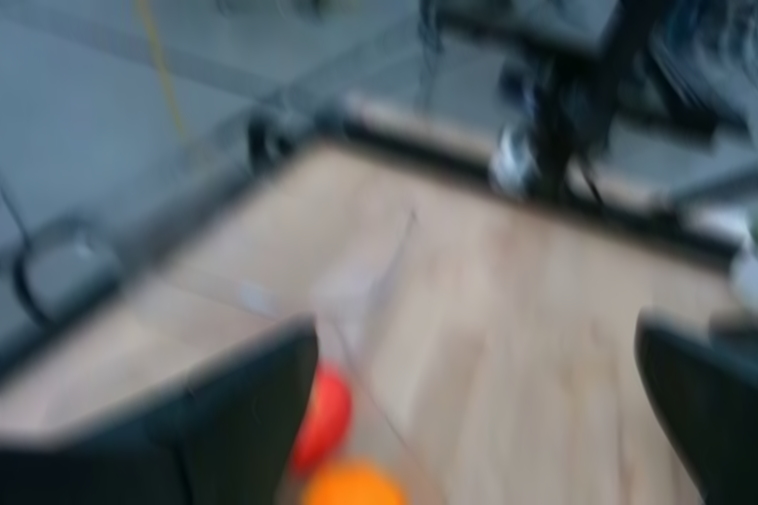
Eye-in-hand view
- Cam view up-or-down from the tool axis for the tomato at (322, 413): down
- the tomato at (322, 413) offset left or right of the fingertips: left 8 cm
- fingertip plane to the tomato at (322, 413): 15 cm
